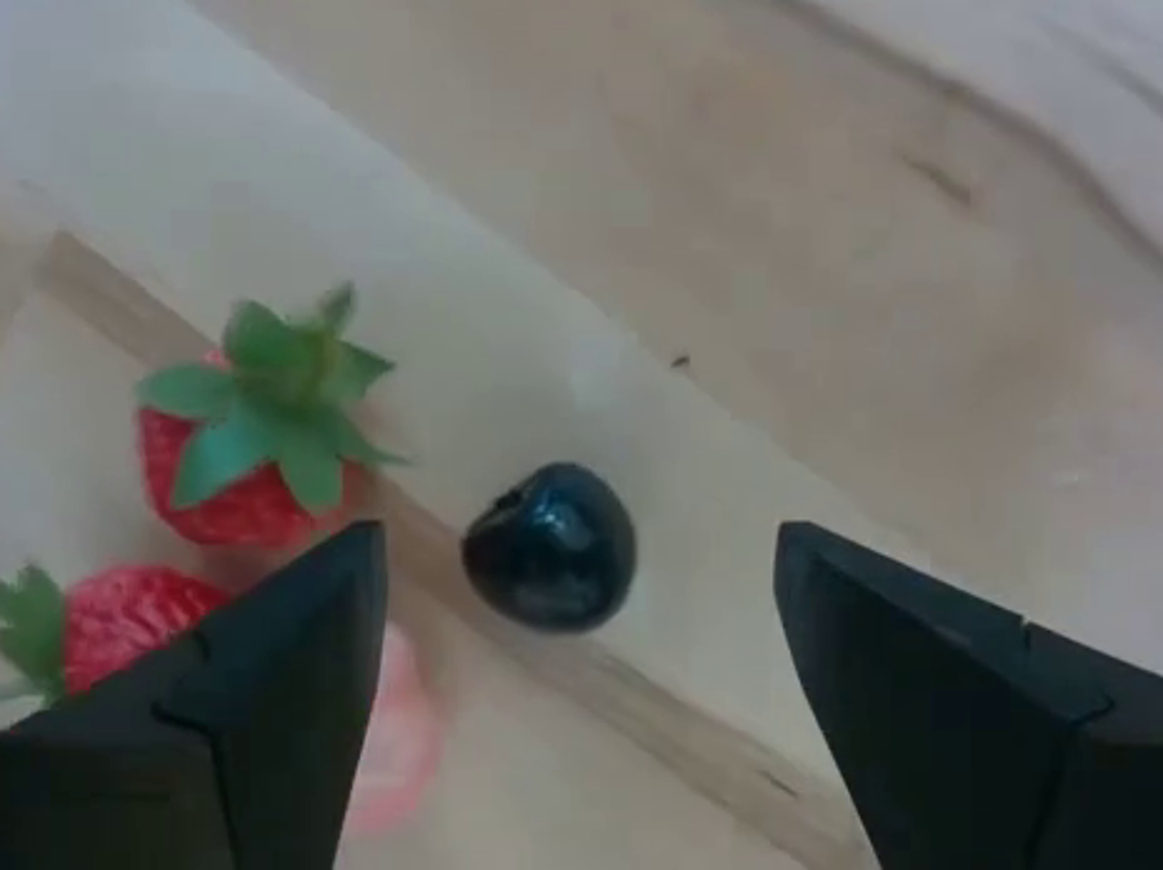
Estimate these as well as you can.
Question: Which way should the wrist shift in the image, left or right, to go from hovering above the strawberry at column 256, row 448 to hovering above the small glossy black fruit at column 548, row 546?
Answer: Right

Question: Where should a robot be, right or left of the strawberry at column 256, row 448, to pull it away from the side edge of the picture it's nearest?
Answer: Right

